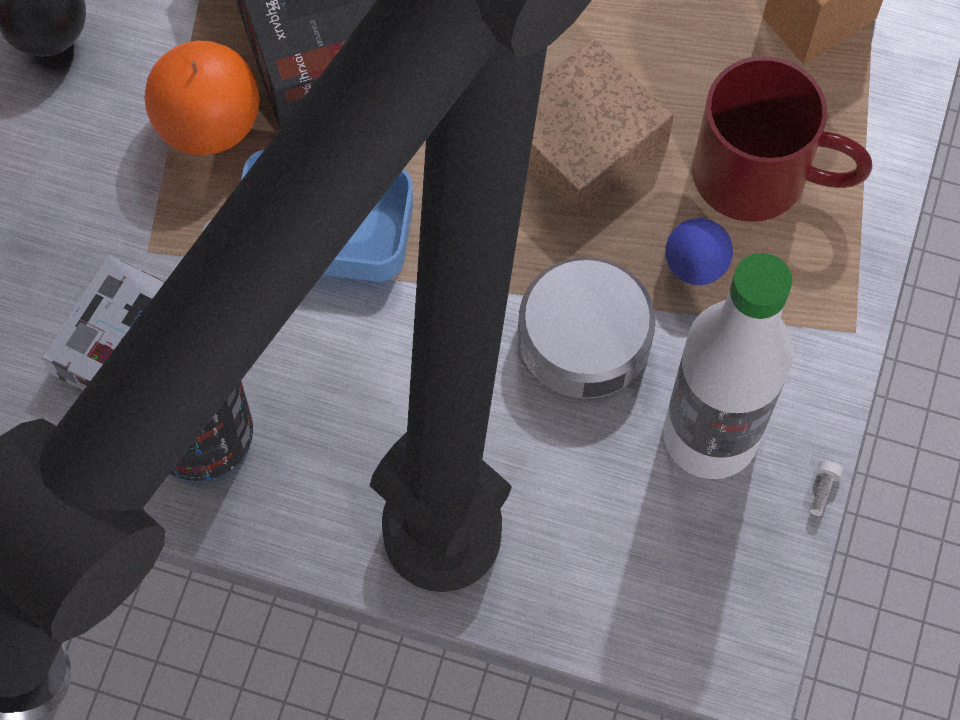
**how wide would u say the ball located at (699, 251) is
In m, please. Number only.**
0.04

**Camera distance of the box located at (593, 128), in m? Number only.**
1.26

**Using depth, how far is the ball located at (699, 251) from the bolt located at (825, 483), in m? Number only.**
0.16

